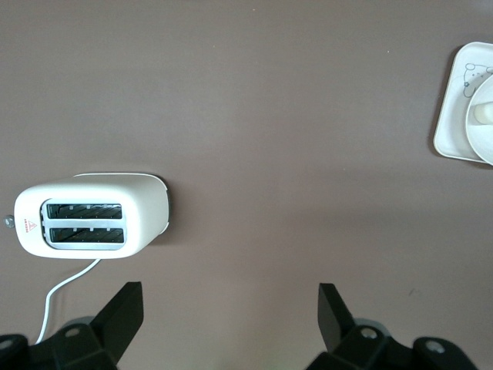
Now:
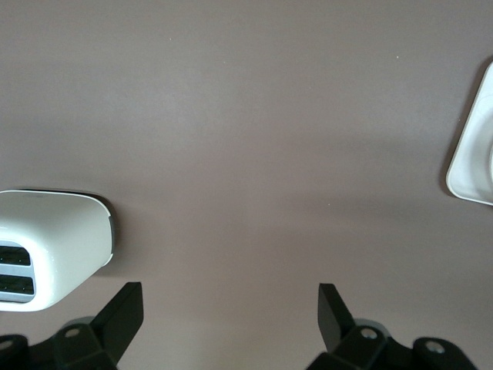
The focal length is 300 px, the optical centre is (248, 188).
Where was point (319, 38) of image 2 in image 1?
[328, 40]
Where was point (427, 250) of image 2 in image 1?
[424, 201]
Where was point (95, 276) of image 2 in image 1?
[152, 245]
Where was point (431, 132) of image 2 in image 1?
[419, 107]
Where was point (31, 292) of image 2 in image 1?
[122, 241]
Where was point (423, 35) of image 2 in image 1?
[405, 34]
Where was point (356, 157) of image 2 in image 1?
[362, 130]
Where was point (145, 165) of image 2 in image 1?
[195, 147]
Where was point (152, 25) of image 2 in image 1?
[200, 37]
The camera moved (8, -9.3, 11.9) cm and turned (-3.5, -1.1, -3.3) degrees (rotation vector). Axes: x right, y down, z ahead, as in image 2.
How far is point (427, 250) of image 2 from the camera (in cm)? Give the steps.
Match in image 1: (424, 201)
Lens distortion: small
With the camera's turn undone = (424, 201) rotated by (3.5, 1.1, 3.3) degrees = (431, 193)
Shift in y = 193 - 250 = -57 px
Pixels from centre = 193 - 188 = 5 px
Depth = (focal length × move down - pixels from centre × move ahead) / shift = (300 × (-9.3) - 5 × 11.9) / (-57) = (-2790 - 59.5) / (-57) = -2849.5 / (-57) = 50.0 cm
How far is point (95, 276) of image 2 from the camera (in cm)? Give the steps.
Match in image 1: (152, 245)
Lens distortion: small
With the camera's turn undone = (152, 245) rotated by (3.5, 1.1, 3.3) degrees = (157, 221)
Shift in x = 157 - 95 = 62 px
Pixels from centre = 157 - 248 = -91 px
Depth = (focal length × move right - pixels from centre × move ahead) / shift = (300 × 8 - (-91) × 11.9) / 62 = (2400 - (-1082.9)) / 62 = 3482.9 / 62 = 56.2 cm
